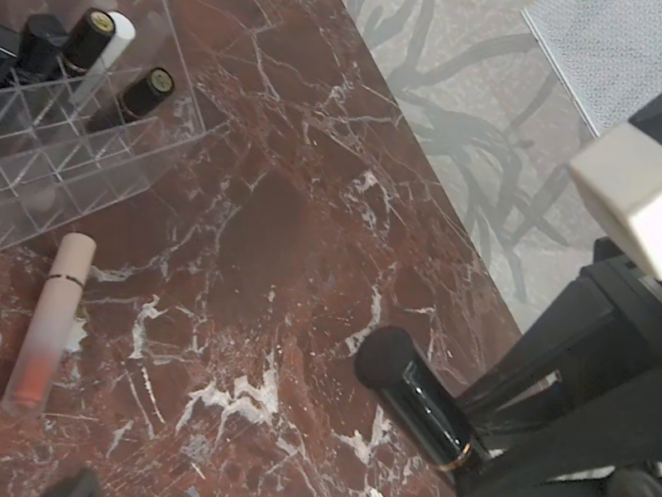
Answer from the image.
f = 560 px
- The spot at pixel x=553, y=284 vs the spot at pixel x=285, y=307: is the first one nearer the camera? Yes or no?
- no
- how far is the spot at pixel x=553, y=284 from the spot at pixel x=483, y=254 in real life
I need it in cm.
- about 10.6 centimeters
- Depth of the spot at pixel x=181, y=349 from the viewer (cm)?
- about 36.3 centimeters
